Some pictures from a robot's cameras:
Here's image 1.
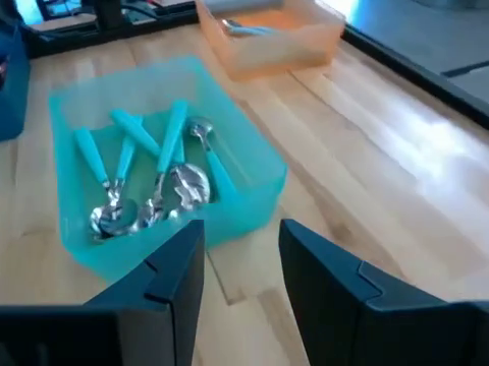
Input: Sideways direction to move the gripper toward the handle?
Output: left
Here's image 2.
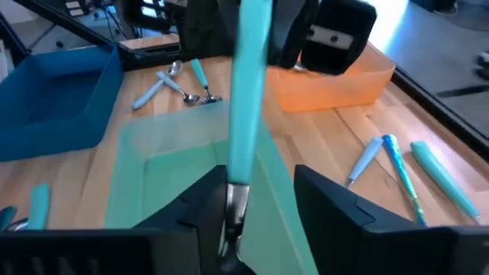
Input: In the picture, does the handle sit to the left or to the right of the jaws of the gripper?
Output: right
